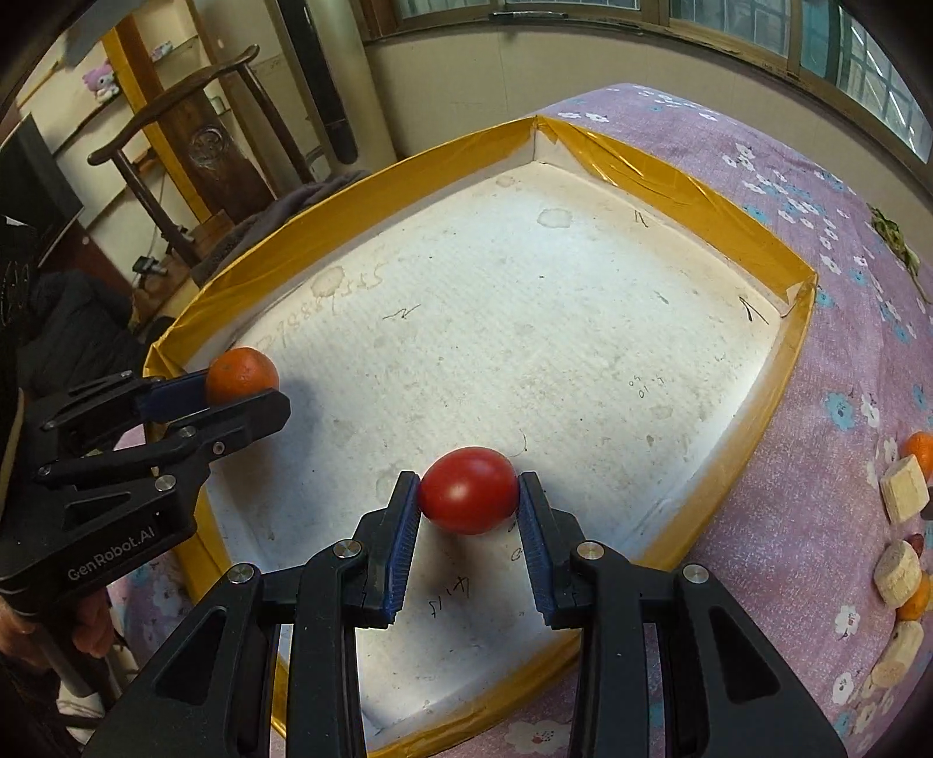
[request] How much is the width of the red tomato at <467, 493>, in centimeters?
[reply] Maybe 3.1 cm.
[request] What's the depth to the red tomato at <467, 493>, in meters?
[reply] The camera is 0.103 m from the red tomato at <467, 493>.
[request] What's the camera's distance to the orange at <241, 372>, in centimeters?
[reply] It's roughly 12.6 cm from the lens.
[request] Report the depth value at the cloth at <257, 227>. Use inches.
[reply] It's about 23.3 in away.
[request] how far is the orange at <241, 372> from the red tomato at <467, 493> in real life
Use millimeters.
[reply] Around 102 mm.
